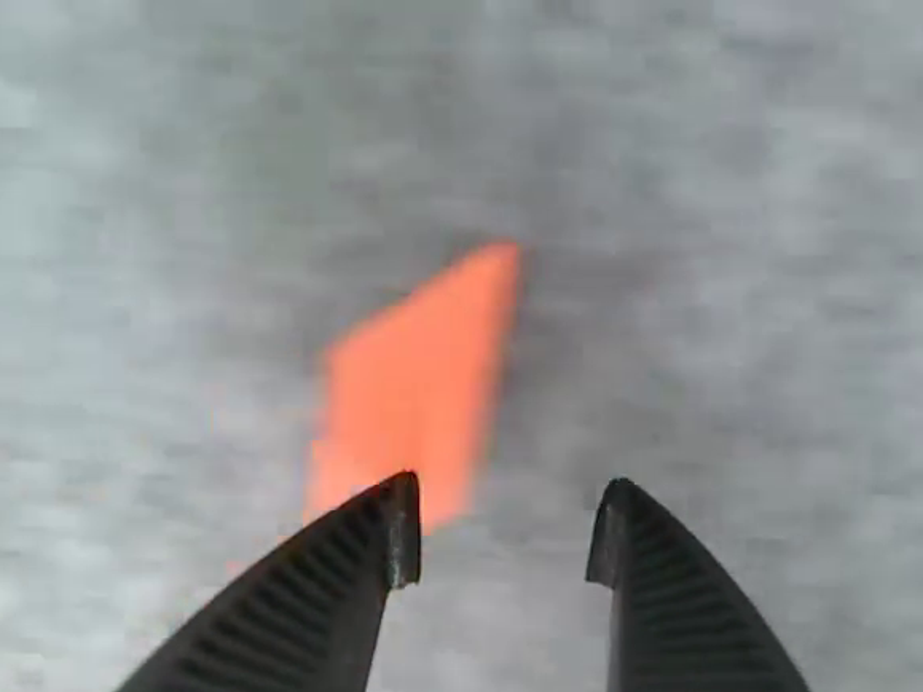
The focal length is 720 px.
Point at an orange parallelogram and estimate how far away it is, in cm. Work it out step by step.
Position in the image: (416, 385)
Opposite edges: (322, 364), (495, 400)
Size in pixels = sqrt((495 - 322)^2 + (400 - 364)^2) = 177 px
Real size ≈ 3.2 cm
Distance from the camera = focal length * real size / size in pixels = 720 * 3.2 / 177 = 13.0 cm
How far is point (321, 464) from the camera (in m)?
0.14
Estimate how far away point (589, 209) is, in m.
0.11
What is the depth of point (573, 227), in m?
0.11
